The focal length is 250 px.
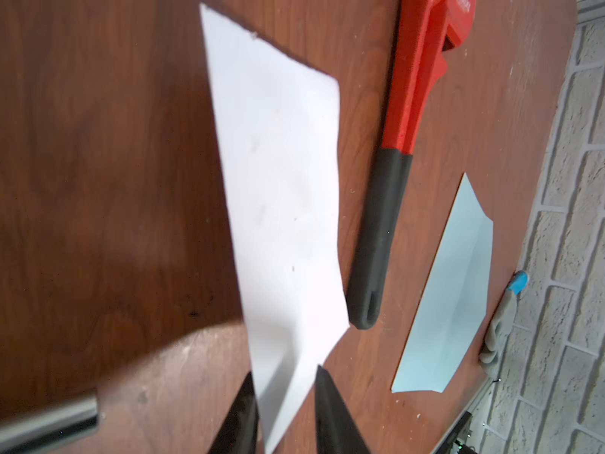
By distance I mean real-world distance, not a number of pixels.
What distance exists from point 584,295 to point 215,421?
2.529 feet

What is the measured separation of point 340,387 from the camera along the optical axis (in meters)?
0.188

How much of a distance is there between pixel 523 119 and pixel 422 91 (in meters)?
0.359

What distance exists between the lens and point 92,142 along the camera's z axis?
7.4 cm

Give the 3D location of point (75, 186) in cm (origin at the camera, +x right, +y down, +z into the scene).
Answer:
(-6.8, -1.1, 7.3)

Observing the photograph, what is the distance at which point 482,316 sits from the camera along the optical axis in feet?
1.505

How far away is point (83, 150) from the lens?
0.239 ft

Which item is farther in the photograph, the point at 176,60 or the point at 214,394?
the point at 214,394

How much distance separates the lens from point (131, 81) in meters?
0.079

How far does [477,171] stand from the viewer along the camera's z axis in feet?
1.017

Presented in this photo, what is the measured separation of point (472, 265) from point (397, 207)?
26.3 cm

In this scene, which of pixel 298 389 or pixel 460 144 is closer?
pixel 298 389

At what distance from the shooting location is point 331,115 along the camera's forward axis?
0.133 meters

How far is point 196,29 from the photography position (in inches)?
3.49

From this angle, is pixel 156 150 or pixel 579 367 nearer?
pixel 156 150

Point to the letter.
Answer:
[277,157]

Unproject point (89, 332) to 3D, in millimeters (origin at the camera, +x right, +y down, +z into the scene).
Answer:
(-71, 33, 79)

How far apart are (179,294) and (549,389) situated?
854 mm
